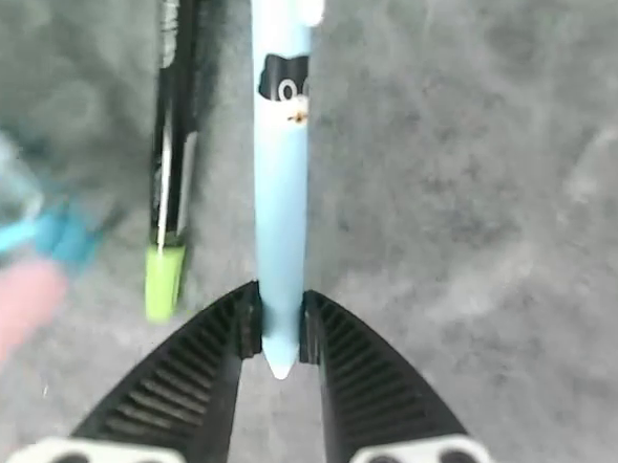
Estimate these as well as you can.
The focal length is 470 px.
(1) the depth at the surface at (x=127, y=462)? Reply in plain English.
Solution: Along the camera's viewing axis, the surface at (x=127, y=462) is 69 millimeters out.
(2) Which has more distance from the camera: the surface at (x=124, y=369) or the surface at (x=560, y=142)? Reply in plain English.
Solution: Checking the surface at (x=560, y=142) against the surface at (x=124, y=369), the farther from the camera turns out to be the surface at (x=124, y=369).
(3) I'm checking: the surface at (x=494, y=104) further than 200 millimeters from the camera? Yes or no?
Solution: No.
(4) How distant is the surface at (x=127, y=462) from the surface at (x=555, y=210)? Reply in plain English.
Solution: The surface at (x=127, y=462) lies at a distance from the surface at (x=555, y=210) of about 126 millimeters.
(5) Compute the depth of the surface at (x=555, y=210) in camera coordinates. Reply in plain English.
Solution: In this image, the depth of the surface at (x=555, y=210) is roughly 137 millimeters.
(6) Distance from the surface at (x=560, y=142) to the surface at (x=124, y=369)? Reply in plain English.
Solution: Taking depth into account, the surface at (x=124, y=369) and the surface at (x=560, y=142) are 159 millimeters apart.
